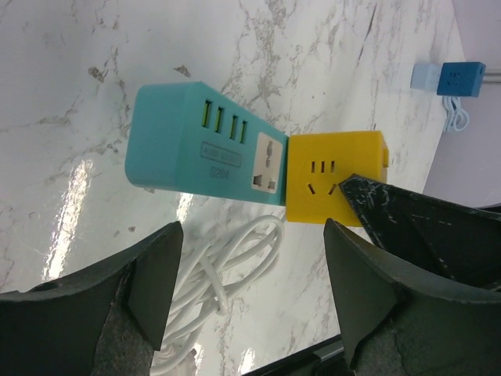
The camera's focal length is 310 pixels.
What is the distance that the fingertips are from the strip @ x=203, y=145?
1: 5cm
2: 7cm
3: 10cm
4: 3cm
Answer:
1
